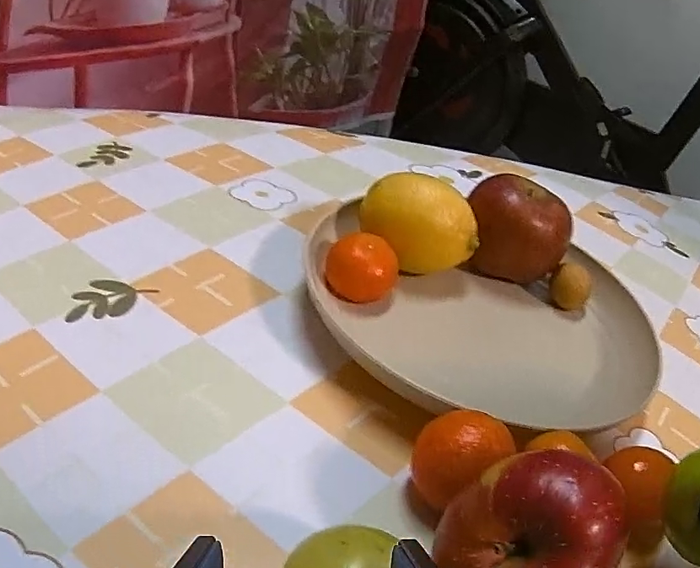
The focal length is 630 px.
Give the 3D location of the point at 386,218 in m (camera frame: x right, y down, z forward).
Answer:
(0.019, -0.034, 0.329)

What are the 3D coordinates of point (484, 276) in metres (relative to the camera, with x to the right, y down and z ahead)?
(0.080, -0.006, 0.371)

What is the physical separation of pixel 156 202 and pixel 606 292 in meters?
0.28

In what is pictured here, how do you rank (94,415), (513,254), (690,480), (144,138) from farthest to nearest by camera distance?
(144,138) → (513,254) → (94,415) → (690,480)

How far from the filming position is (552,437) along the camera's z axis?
232 mm

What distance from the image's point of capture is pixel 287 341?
29.5 centimetres

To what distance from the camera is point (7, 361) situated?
0.25 meters

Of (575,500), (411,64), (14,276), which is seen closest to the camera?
(575,500)

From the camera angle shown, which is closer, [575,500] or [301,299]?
[575,500]

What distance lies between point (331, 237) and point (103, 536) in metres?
0.20

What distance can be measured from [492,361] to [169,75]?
801 mm

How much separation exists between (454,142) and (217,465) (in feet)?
4.47

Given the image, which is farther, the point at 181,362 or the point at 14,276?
the point at 14,276

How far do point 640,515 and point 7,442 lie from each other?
0.837 feet

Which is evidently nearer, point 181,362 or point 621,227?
point 181,362

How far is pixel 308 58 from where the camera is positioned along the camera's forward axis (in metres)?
1.16

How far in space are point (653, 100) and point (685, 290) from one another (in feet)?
3.82

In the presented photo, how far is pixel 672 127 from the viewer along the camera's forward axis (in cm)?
113.9

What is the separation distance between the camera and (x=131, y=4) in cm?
80.9

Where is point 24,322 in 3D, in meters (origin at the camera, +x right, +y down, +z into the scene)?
(-0.153, 0.013, 0.270)

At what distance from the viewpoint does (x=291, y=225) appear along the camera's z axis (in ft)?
1.26

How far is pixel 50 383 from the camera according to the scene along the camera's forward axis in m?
0.24

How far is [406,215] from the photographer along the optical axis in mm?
326
